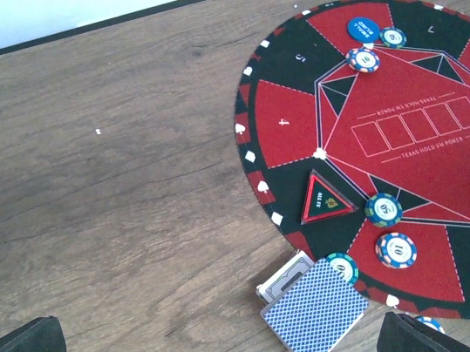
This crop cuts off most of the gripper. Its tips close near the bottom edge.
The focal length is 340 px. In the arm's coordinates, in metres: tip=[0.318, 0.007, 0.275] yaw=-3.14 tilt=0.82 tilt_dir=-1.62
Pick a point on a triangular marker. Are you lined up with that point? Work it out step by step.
Triangular marker: at (325, 202)
Where the gripper would land if lowered straight down: (209, 345)
Error right in the picture ≈ 0.134 m
Error up in the picture ≈ 0.154 m
Picture right, in the arm's axes = (cos(yaw), sin(yaw)) = (cos(-3.14), sin(-3.14)) = (-1.000, -0.002)
Picture up, in the arm's axes = (-sin(yaw), cos(yaw)) = (0.002, -1.000)
Move = error right × picture right + error up × picture up = 0.134 × (-1.000, -0.002) + 0.154 × (0.002, -1.000) = (-0.134, -0.154) m
New position = tip + move = (0.318, 0.007) + (-0.134, -0.154) = (0.184, -0.147) m
Distance to move = √((-0.134)² + (-0.154)²) = 0.204 m
Lined up (within 0.02 m)? 0.204 ≥ 0.02, so no
